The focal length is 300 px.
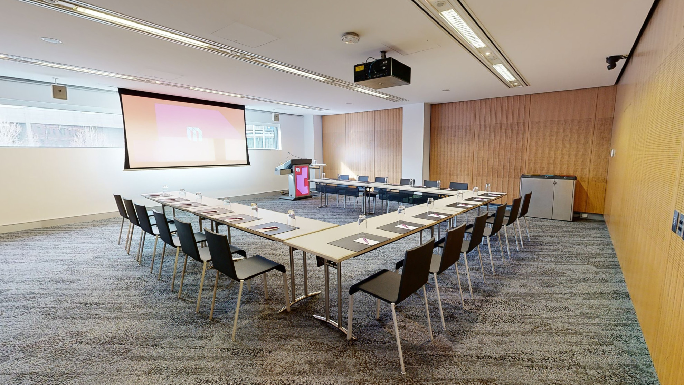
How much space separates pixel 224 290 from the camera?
344 cm

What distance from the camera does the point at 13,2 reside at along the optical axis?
8.84 feet

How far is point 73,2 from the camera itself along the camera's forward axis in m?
2.71

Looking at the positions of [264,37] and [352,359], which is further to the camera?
[264,37]

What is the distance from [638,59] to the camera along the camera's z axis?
3746mm

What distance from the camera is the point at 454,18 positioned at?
304cm

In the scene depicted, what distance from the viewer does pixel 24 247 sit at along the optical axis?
194 inches

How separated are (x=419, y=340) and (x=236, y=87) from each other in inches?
232

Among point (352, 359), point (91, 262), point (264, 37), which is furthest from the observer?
point (91, 262)

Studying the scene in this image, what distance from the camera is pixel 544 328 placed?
2645 millimetres

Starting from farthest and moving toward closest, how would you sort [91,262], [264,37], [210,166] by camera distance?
[210,166] > [91,262] > [264,37]

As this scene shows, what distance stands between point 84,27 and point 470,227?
5.13 meters

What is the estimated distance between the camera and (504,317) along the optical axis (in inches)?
111

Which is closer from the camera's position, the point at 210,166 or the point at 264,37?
the point at 264,37

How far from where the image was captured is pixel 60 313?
2979 millimetres

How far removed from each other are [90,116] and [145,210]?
5.06 meters

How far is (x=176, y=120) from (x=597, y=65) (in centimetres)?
870

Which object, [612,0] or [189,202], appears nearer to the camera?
[612,0]

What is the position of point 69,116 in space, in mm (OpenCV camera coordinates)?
(-6066, -1686, 6598)

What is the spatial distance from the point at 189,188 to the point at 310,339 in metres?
7.39

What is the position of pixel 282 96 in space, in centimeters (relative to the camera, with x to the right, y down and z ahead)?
(-147, -236, 727)

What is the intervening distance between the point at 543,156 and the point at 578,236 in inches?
101

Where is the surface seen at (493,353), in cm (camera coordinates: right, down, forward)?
(119, 126, 233)
